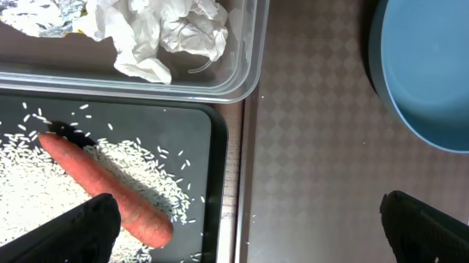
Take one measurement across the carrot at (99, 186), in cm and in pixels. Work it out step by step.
True size ≈ 13.0 cm
Opposite edges: (39, 140), (169, 240)
Size in the image = √((169 - 39)² + (240 - 140)²) = 164 px
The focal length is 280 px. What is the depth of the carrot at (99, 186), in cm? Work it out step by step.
Distance from the camera = focal length × true size / size in the image = 280 × 13.0 / 164 = 22.2 cm
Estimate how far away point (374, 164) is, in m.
0.29
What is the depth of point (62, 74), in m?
0.23
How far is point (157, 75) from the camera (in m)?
0.18
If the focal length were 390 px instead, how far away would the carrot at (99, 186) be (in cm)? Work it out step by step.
Distance from the camera = focal length × true size / size in the image = 390 × 13.0 / 164 = 30.9 cm
